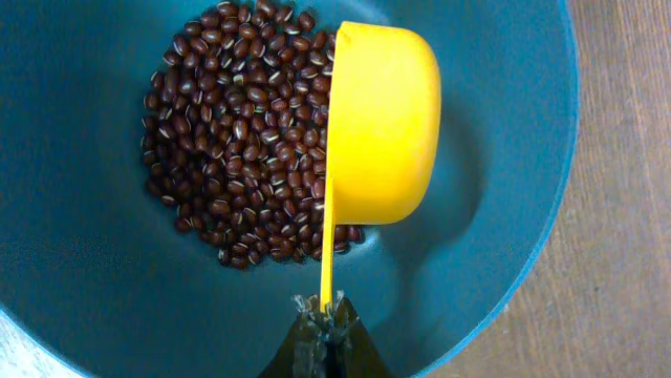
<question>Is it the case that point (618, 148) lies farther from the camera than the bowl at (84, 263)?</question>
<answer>Yep</answer>
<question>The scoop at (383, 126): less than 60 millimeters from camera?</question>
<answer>Nope</answer>
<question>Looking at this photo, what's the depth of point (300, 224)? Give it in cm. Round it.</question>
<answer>15 centimeters</answer>
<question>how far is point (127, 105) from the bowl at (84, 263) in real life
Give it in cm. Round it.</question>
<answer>6 centimeters</answer>
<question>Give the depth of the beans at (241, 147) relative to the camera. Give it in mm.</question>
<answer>145 millimeters</answer>
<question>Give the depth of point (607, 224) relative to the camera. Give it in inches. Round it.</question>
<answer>8 inches</answer>
